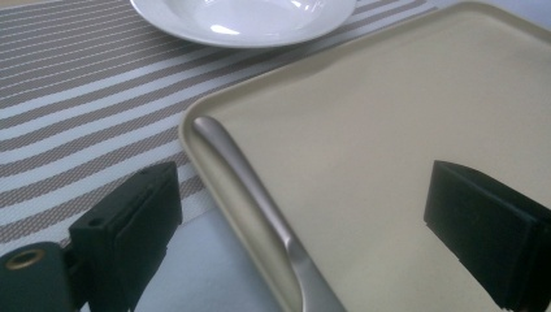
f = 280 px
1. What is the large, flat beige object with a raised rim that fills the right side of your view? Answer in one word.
Tray
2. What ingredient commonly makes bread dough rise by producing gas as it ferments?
Yeast
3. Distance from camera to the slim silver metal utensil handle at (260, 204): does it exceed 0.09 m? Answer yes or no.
yes
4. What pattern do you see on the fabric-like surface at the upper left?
It has alternating grey-brown and whitish stripes.
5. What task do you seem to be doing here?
I seem to be picking up or placing a metal utensil at the edge of a tray.
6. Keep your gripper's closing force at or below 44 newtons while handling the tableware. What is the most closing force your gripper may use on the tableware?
44 newtons
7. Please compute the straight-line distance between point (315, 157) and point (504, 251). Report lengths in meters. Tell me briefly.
roughly 0.130 m
